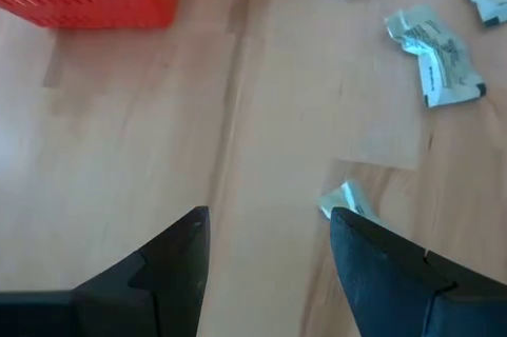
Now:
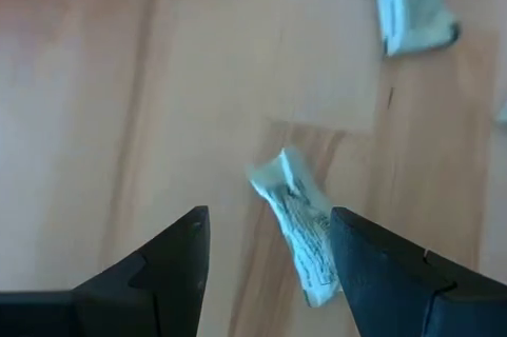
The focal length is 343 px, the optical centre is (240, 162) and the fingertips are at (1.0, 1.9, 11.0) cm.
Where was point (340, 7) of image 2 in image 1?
[388, 70]
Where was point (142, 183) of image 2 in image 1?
[231, 210]
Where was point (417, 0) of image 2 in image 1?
[451, 65]
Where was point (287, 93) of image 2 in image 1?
[346, 137]
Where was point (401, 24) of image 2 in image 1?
[438, 84]
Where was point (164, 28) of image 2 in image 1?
[247, 84]
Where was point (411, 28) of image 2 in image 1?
[447, 87]
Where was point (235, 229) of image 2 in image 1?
[306, 246]
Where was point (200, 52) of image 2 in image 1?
[276, 103]
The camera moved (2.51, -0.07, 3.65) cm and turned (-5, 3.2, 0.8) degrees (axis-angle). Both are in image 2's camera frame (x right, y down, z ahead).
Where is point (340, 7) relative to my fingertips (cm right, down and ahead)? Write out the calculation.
Same point in image 1: (388, 70)
Lens distortion: small
Without the rotation = (388, 70) rotated by (5, -3.2, -0.8) degrees = (368, 38)
Disparity in y = 38 - 7 = 31 px
Pixels from centre = 38 - 162 = -124 px
Depth = (focal length · move down - pixels from centre · move ahead) / disparity = (343 · (-0.07) - (-124) · 3.65) / 31 = (-24.01 - (-452.6)) / 31 = 428.59 / 31 = 13.8 cm
Right of the camera = (x - centre x) · depth / focal length = (340 - 240) · 13.8 / 343 = 4.0 cm
Down from the camera = (y - centre y) · depth / focal length = (7 - 162) · 13.8 / 343 = -6.2 cm
From the fingertips = (right, down, depth) - fingertips = (4.0, -6.2, 13.8) - (1.0, 1.9, 11.0) = (3.0, -8.1, 2.8) cm
Is that point where the fingertips would close? no
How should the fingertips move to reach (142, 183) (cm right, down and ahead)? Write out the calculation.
Same point in image 1: (231, 210)
Lens distortion: small
Without the rotation = (231, 210) rotated by (5, -3.2, -0.8) degrees = (212, 180)
Disparity in x = 212 - 142 = 70 px
Pixels from centre = 212 - 240 = -28 px
Depth = (focal length · move right - pixels from centre · move ahead) / disparity = (343 · 2.51 - (-28) · 3.65) / 70 = (860.93 - (-102.2)) / 70 = 963.13 / 70 = 13.8 cm
Right of the camera = (x - centre x) · depth / focal length = (142 - 240) · 13.8 / 343 = -3.9 cm
Down from the camera = (y - centre y) · depth / focal length = (183 - 162) · 13.8 / 343 = 0.8 cm
From the fingertips = (right, down, depth) - fingertips = (-3.9, 0.8, 13.8) - (1.0, 1.9, 11.0) = (-4.9, -1.1, 2.8) cm
Is that point where the fingertips would close? no
